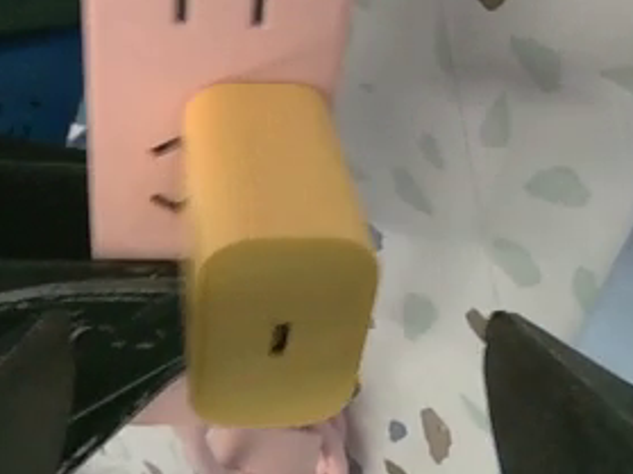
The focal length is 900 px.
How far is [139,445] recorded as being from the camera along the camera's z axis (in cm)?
50.0

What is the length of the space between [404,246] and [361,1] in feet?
0.229

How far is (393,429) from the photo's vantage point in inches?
11.70

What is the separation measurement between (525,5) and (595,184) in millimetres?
42

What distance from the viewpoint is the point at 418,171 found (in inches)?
9.43

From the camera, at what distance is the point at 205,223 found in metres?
0.130

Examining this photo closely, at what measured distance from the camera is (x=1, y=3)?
23.8 cm

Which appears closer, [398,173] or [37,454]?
[37,454]

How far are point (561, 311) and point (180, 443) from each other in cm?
27.7

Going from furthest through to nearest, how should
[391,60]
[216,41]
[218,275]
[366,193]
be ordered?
[366,193] > [391,60] > [216,41] > [218,275]

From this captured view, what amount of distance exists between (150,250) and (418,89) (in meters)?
0.088

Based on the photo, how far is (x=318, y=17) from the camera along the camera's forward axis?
0.147 m

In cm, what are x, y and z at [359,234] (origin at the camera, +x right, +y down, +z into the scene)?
(0.6, 0.0, 12.9)

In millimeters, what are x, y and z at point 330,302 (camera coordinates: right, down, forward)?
(2, 10, 133)

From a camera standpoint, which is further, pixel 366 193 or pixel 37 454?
pixel 366 193

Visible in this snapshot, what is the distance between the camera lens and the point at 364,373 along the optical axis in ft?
0.975

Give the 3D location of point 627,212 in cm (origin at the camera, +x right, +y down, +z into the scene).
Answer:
(6.7, -0.5, 19.5)

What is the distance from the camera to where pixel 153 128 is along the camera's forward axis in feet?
0.514

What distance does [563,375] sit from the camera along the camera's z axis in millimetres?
112

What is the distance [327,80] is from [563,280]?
9.2cm

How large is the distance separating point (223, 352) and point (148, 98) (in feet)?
0.155

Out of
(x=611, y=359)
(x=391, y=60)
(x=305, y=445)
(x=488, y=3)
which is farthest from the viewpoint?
(x=305, y=445)
